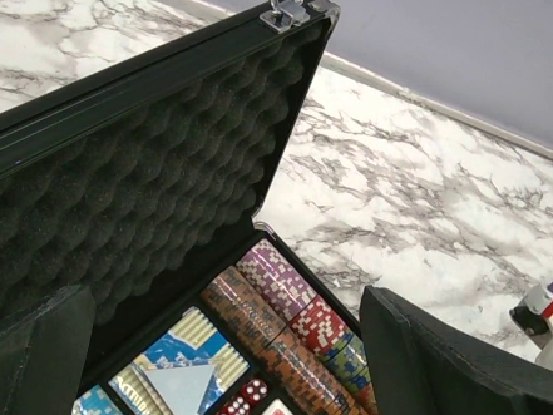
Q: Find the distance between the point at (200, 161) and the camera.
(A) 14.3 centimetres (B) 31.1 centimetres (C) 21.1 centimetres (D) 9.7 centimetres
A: B
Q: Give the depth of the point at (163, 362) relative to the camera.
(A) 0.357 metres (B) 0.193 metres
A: A
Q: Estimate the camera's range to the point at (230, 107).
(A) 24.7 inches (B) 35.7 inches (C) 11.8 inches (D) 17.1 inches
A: C
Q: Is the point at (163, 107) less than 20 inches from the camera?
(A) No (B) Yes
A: B
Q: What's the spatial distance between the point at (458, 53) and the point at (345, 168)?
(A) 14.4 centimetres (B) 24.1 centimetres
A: B
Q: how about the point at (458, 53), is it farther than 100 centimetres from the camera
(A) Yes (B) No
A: B
